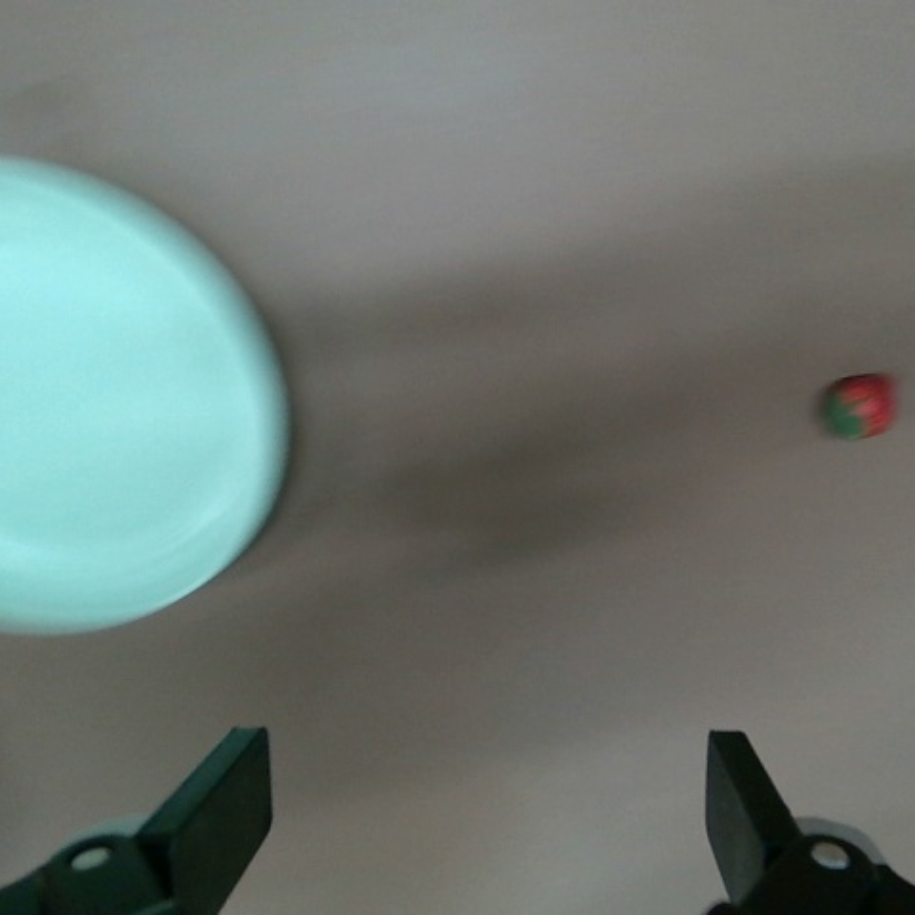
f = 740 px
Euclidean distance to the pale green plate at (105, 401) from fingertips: 10 inches
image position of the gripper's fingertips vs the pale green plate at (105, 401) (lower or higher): lower
